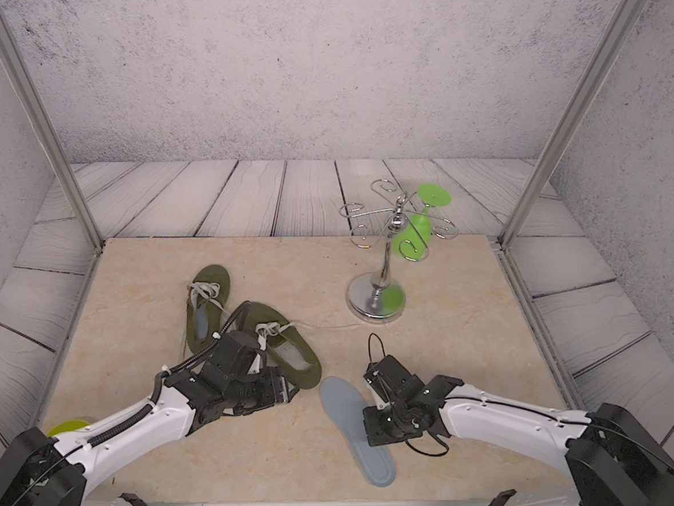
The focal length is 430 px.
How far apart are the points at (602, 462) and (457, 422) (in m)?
0.179
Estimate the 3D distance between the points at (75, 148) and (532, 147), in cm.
110.9
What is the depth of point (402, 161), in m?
1.088
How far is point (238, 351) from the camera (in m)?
0.652
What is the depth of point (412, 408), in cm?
65.3
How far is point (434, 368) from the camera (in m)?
0.978
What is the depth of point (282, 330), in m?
0.970
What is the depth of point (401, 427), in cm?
72.6
